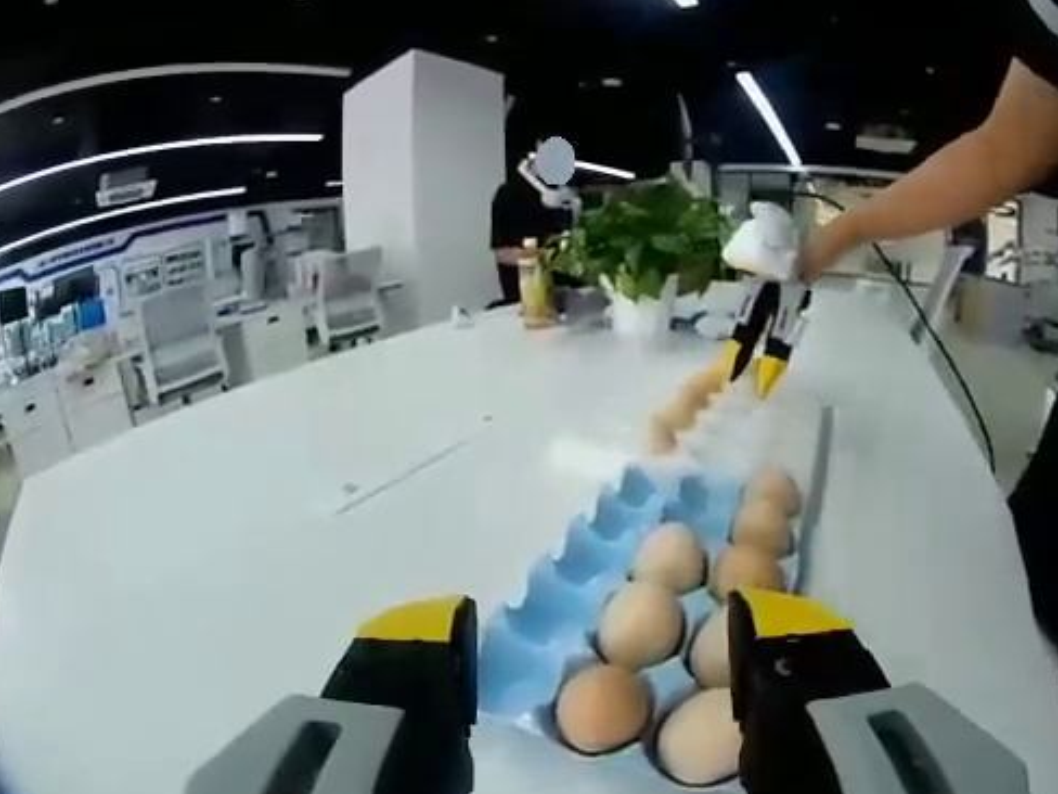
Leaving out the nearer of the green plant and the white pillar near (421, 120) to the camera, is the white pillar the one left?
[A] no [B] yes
[B] yes
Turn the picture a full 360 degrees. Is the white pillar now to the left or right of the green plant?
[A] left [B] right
[A] left
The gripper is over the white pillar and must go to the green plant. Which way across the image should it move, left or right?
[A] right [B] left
[A] right
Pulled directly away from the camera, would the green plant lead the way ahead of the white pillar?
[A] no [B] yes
[A] no
